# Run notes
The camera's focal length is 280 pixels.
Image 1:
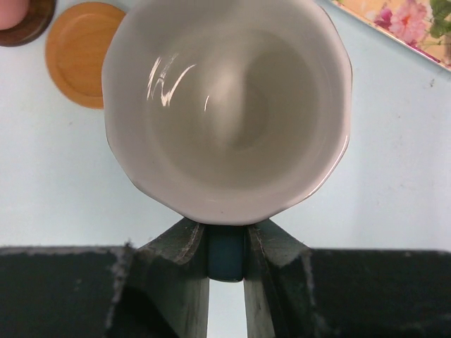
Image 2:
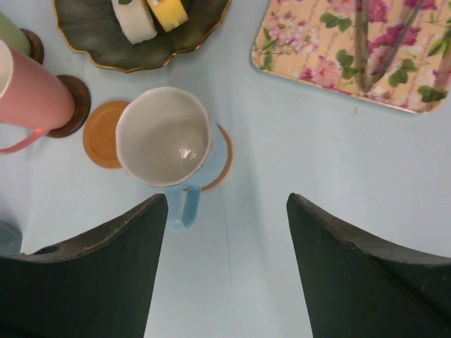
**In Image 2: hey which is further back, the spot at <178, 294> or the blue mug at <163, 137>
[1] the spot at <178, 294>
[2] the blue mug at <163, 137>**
1

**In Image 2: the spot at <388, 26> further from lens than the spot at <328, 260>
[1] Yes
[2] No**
1

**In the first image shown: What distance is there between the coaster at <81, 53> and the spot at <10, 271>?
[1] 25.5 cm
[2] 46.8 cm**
1

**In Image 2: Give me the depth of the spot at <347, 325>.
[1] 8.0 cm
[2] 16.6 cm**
1

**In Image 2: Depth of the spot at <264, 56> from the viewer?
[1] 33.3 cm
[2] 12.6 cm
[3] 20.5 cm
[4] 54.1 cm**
1

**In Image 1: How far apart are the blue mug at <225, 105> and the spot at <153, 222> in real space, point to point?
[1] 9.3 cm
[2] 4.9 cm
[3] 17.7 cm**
3

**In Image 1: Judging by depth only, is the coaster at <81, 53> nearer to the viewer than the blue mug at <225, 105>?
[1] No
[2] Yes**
1

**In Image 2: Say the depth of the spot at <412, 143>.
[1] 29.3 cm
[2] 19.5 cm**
1

